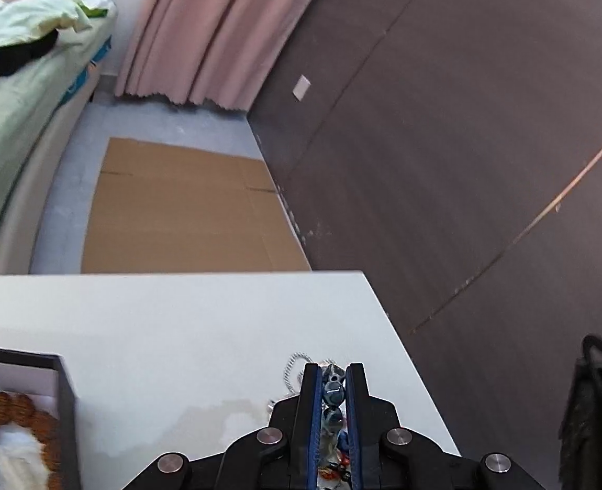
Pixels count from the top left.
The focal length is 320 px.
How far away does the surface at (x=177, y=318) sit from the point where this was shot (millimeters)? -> 222 mm
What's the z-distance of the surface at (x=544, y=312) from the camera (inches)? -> 17.4 in
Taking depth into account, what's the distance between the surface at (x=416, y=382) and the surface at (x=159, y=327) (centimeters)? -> 23.5 cm
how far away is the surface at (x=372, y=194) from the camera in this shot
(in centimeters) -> 83.4 cm
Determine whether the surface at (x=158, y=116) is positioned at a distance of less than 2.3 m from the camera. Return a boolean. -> True
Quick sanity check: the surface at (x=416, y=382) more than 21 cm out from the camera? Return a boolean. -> True
